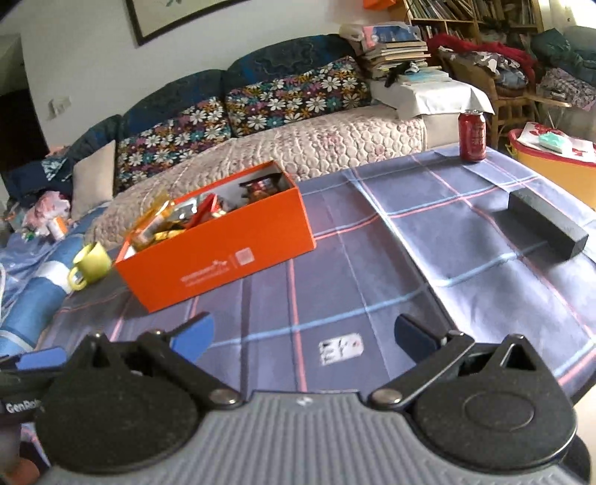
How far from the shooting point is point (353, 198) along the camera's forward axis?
0.502 m

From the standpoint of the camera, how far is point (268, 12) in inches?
51.67

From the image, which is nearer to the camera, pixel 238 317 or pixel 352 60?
pixel 238 317

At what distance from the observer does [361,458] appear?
0.038 meters

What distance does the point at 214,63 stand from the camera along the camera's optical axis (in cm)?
141.9

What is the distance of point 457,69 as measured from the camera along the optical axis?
3.709 feet

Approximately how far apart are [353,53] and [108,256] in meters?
1.557

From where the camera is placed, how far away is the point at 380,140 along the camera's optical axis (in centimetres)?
93.2

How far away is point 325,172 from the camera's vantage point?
95.3cm

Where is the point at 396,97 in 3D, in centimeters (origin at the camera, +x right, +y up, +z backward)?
(37.6, 63.5, -101.1)

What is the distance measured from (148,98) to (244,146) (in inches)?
36.71

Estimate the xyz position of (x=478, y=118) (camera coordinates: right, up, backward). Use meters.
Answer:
(0.365, 0.273, -0.462)

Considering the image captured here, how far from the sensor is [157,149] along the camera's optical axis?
1301 mm

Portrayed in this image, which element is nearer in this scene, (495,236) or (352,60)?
(495,236)

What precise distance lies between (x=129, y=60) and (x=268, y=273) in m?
2.013

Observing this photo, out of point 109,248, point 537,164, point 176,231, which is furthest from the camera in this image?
point 109,248

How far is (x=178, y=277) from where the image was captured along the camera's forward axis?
362 millimetres

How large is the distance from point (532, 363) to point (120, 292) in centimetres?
59.6

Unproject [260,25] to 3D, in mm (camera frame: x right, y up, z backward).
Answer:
(-299, 1427, -1347)

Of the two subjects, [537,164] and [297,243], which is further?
[537,164]

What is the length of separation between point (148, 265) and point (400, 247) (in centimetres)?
34.3

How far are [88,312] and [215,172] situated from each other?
2.199 feet

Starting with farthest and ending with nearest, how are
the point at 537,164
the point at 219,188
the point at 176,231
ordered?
the point at 537,164
the point at 219,188
the point at 176,231
